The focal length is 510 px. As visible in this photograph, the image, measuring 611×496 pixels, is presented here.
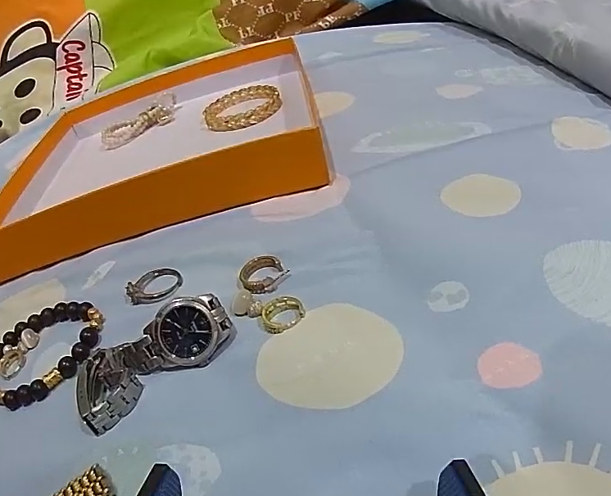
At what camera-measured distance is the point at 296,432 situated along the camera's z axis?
0.470 feet

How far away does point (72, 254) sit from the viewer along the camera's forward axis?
0.26 meters

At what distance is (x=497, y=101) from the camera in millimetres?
289

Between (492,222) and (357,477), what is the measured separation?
0.12m

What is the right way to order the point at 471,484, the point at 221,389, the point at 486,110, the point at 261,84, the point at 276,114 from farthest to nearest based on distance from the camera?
the point at 261,84, the point at 276,114, the point at 486,110, the point at 221,389, the point at 471,484

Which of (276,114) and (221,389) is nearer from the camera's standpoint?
(221,389)

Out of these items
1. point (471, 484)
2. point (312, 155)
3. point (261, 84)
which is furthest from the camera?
point (261, 84)

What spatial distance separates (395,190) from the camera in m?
0.23

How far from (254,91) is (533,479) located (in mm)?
334

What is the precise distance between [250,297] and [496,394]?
3.93 inches

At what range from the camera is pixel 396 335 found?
0.16m

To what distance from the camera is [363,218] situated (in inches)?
8.63

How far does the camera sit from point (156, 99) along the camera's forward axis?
1.300 feet

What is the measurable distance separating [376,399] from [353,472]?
0.081 feet

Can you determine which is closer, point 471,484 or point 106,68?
point 471,484

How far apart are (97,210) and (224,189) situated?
6.6cm

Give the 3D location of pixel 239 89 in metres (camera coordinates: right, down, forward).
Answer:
(-0.050, -0.124, 0.379)

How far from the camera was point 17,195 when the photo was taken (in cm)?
31.1

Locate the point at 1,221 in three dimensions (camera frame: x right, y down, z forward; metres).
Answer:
(-0.195, -0.026, 0.287)

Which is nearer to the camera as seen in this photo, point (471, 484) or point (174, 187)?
point (471, 484)

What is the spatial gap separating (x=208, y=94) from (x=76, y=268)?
220mm

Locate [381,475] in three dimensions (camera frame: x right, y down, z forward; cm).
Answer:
(2.1, 6.1, 12.6)

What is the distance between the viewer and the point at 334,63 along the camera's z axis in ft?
1.33
